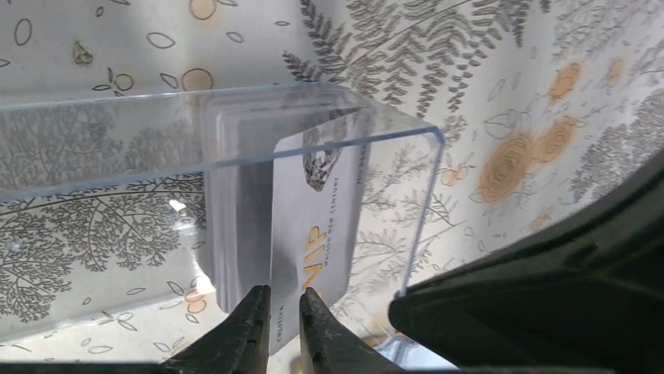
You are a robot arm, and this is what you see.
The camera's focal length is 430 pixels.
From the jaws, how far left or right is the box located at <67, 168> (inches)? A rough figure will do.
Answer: 3 inches to the left
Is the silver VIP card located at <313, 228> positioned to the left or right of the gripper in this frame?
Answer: right
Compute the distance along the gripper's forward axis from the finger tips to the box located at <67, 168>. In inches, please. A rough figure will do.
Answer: 1 inch
